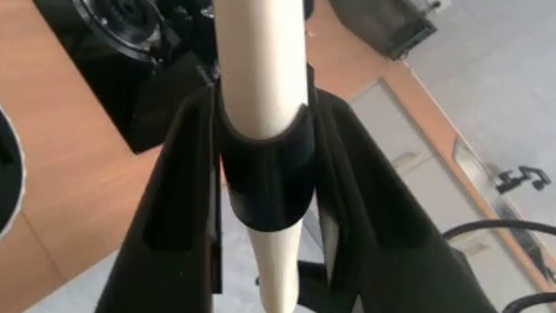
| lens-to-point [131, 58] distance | 74.0cm |
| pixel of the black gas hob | [113, 6] |
